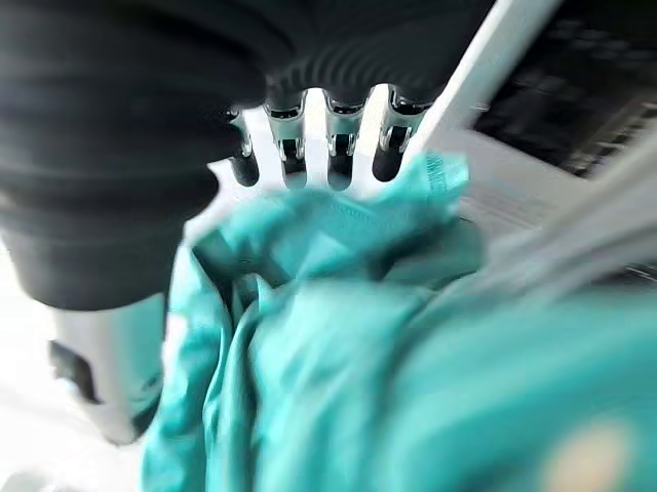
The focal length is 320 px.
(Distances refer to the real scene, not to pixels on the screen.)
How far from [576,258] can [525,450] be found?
0.817ft

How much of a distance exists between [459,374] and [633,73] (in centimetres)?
20.2

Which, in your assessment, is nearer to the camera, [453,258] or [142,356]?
[142,356]

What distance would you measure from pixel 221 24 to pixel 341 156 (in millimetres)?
109

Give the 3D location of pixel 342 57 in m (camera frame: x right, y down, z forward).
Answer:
(0.006, -0.044, 0.071)

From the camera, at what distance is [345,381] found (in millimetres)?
133

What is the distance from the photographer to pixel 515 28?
0.615 ft

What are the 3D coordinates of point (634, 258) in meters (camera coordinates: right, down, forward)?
(0.267, -0.001, 0.267)

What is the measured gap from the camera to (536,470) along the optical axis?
10.1 centimetres

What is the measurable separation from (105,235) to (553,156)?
0.274 m

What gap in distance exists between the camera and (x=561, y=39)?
0.597ft

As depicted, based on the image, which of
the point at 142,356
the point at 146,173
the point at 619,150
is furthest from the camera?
the point at 619,150

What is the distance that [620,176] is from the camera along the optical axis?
0.220 meters

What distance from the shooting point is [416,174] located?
167 mm

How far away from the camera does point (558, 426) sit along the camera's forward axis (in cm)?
10.3

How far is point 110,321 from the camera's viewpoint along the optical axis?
0.080 metres

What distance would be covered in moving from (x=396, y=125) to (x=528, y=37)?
12.1cm

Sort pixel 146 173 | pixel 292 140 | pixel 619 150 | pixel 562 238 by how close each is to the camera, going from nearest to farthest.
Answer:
pixel 146 173, pixel 292 140, pixel 619 150, pixel 562 238

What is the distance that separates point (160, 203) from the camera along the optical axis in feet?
0.195

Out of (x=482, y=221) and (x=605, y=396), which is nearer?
(x=605, y=396)

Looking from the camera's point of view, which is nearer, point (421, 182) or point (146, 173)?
point (146, 173)

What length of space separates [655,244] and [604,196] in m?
0.070

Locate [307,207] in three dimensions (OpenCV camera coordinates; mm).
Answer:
(-3, -29, 178)
